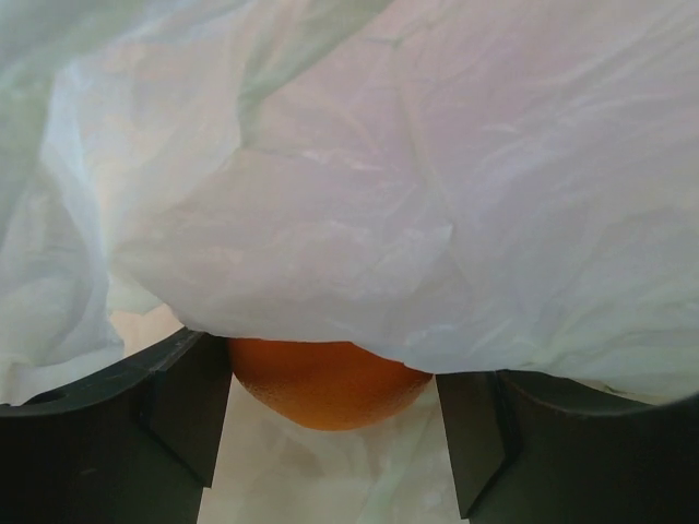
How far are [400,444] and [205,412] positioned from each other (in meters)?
0.09

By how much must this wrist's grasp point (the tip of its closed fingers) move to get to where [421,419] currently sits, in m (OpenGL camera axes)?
(0.033, -0.044, -0.019)

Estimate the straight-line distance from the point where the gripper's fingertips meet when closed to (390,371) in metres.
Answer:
0.04

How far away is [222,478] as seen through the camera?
18.8 cm

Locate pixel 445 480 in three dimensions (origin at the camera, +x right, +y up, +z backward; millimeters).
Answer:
(35, -81, -162)

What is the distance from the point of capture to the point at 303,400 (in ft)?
0.40

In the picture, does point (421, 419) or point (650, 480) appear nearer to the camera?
point (650, 480)

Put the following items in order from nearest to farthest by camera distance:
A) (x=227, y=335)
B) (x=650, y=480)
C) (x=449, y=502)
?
(x=650, y=480)
(x=227, y=335)
(x=449, y=502)

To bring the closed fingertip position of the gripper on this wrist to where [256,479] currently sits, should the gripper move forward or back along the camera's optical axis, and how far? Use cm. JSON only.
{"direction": "forward", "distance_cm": 3.6}

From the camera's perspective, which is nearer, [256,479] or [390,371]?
[390,371]

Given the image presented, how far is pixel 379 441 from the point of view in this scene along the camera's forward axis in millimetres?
172

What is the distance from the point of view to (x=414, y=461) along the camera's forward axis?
0.17 metres

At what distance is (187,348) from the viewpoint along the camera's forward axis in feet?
0.34

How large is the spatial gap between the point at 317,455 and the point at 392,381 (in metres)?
0.08

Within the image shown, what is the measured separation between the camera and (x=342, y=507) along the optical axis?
0.569 feet

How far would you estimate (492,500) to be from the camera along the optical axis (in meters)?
0.09

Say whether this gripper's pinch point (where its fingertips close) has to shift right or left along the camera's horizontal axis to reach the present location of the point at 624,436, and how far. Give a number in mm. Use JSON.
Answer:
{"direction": "right", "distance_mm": 36}

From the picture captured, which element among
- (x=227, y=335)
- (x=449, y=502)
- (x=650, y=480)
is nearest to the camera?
(x=650, y=480)

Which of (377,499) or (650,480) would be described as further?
(377,499)

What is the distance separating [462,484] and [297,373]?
2.08 inches

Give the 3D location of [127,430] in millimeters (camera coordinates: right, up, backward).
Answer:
(-41, -30, -77)

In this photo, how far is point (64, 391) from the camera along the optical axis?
7.9 cm

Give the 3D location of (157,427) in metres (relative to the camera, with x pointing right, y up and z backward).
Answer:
(-0.040, -0.033, -0.088)

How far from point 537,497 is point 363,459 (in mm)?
113

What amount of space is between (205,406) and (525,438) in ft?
0.28

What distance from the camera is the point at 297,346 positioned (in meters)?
0.12
